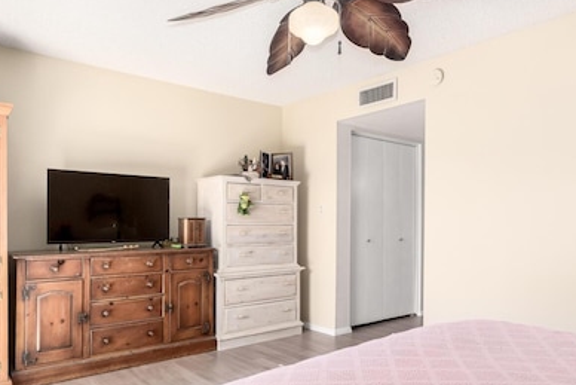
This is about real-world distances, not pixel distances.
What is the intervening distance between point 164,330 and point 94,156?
165cm

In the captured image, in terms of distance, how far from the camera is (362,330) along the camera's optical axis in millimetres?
4757

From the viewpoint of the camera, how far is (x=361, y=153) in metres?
5.00

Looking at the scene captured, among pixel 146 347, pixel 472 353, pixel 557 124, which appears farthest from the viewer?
pixel 146 347

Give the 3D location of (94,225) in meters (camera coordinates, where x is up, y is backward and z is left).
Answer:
(-0.28, -3.54, 1.57)

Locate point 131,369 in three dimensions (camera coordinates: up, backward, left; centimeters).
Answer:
(-142, -338, 125)

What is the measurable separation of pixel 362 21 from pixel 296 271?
2.88 m

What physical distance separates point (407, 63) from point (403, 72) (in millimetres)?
124

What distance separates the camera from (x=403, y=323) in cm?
519

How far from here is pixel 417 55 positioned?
3.72 metres

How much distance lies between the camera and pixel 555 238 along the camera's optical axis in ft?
9.66

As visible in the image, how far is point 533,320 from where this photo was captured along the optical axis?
2.99 m

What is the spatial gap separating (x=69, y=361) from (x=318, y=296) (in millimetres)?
2507

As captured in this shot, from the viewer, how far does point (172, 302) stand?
12.2 ft

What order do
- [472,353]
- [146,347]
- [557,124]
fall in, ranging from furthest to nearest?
[146,347] > [557,124] > [472,353]

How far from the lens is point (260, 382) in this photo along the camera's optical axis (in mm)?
1202

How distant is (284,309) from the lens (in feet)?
14.6

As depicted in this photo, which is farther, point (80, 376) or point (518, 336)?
point (80, 376)

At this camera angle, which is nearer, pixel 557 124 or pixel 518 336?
pixel 518 336

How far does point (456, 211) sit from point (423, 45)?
51.9 inches

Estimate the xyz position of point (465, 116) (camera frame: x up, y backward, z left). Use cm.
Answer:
(58, -352, -139)

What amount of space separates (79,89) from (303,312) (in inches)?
123

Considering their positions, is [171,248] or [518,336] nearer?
[518,336]
